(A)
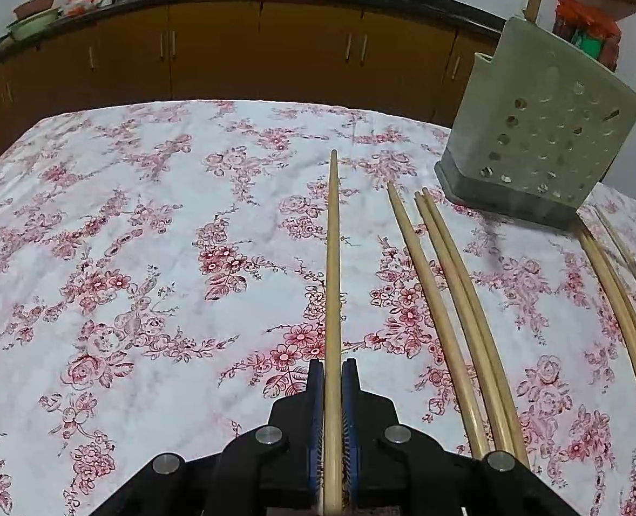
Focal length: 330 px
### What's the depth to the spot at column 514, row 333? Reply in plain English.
It's about 14.9 centimetres away.

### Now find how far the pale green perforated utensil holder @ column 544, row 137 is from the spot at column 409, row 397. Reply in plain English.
I get 18.9 centimetres.

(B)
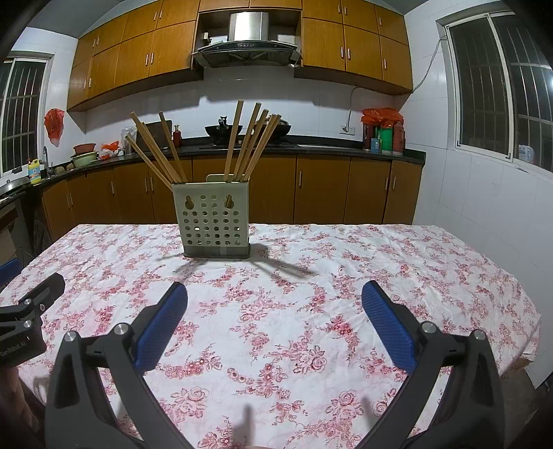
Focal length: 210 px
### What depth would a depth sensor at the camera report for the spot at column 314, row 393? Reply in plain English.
The spot at column 314, row 393 sits about 15.5 centimetres away.

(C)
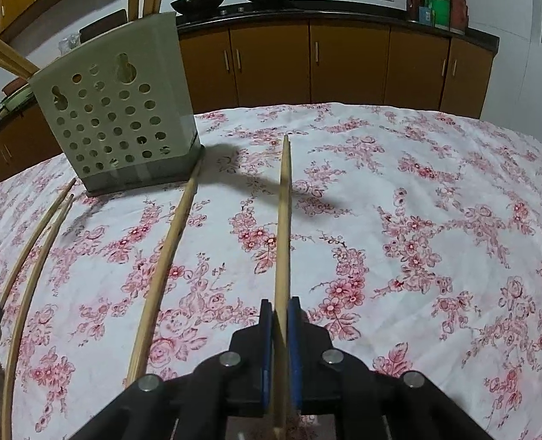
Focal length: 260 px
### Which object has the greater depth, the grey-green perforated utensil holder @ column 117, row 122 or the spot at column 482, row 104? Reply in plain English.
The spot at column 482, row 104, it's more distant.

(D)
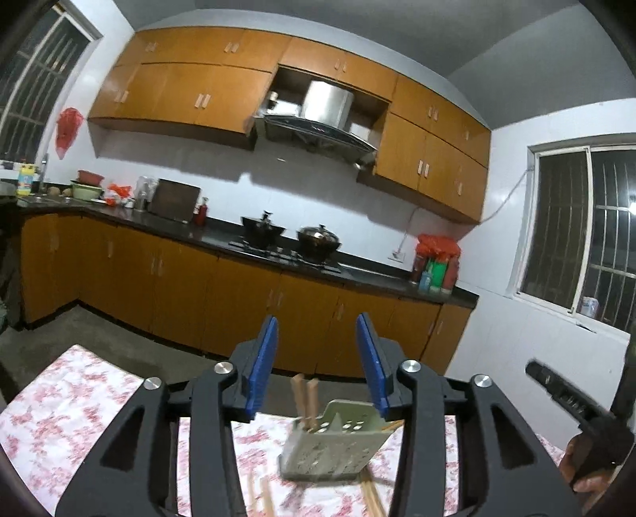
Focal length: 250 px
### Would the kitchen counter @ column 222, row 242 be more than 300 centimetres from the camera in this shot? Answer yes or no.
No.

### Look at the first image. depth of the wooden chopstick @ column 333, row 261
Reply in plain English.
Its depth is about 16.8 centimetres.

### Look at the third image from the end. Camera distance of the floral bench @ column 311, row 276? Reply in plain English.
33.9 centimetres.

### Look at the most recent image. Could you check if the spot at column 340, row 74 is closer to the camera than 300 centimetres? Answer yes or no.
Yes.

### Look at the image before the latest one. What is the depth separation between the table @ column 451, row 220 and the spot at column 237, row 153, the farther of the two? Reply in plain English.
8.0 centimetres farther.

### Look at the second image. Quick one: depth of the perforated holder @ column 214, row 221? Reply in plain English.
I'd estimate 35.5 centimetres.

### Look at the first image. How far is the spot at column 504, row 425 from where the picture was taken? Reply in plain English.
Roughly 11.2 centimetres.

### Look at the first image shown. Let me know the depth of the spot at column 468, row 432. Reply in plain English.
About 11.2 centimetres from the camera.

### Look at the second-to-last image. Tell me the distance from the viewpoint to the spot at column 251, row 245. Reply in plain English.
About 16.1 centimetres from the camera.

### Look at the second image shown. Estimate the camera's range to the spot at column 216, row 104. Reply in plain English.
Close to 172.7 centimetres.

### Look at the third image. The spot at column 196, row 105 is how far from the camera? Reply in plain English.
127.0 centimetres or so.

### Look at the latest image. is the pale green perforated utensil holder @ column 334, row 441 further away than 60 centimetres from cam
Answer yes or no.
No.

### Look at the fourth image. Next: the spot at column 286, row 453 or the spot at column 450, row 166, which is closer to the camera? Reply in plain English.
The spot at column 286, row 453 is closer to the camera.

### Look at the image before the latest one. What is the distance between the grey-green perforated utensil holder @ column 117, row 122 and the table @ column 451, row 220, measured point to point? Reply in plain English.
Looks like 26.8 centimetres.

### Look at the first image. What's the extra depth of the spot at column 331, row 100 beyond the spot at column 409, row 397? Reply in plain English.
114.5 centimetres.

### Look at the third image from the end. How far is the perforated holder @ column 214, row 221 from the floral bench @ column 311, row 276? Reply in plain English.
I get 18.7 centimetres.

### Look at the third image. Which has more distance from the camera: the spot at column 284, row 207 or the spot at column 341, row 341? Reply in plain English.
I'd go with the spot at column 284, row 207.

